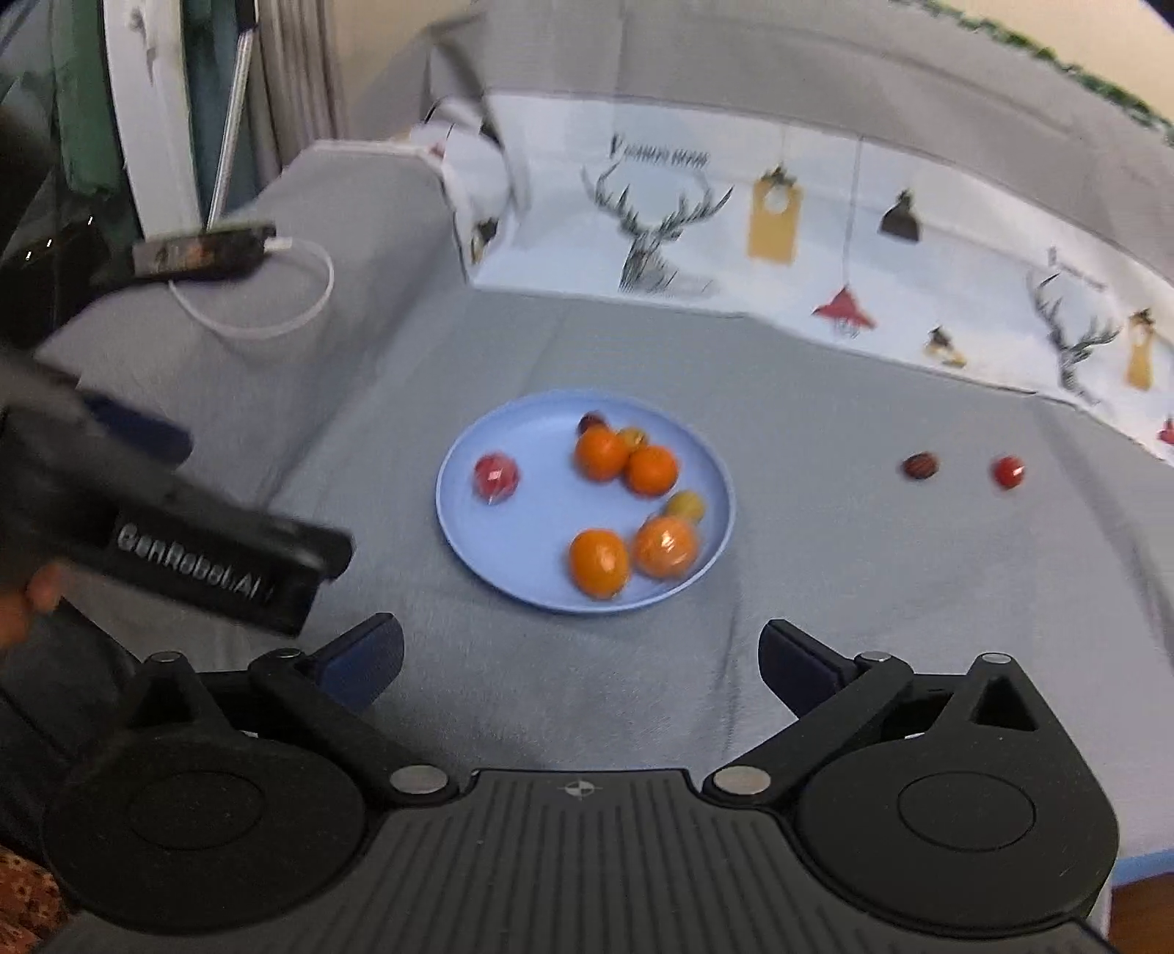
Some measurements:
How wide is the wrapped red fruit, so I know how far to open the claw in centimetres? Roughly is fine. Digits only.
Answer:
3
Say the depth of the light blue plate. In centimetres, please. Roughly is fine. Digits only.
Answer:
41
